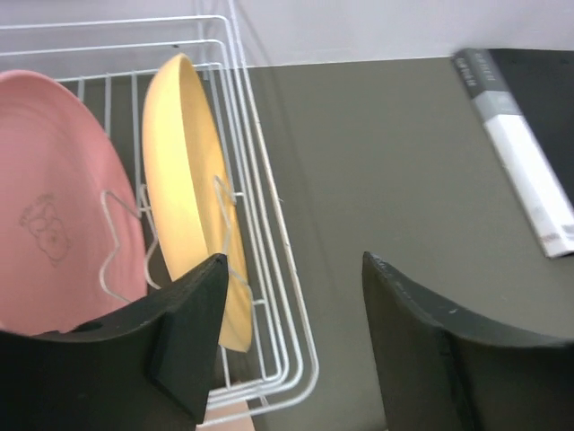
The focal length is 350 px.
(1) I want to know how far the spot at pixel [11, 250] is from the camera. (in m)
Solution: About 0.195 m.
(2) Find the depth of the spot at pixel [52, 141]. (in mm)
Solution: It's 241 mm away.
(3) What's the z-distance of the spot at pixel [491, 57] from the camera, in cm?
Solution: 49.9 cm or so.
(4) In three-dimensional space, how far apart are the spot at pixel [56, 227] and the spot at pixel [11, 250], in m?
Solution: Estimated: 0.042 m.
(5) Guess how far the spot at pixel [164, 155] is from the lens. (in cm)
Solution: 14.9 cm or so.
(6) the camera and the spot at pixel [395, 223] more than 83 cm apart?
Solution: No
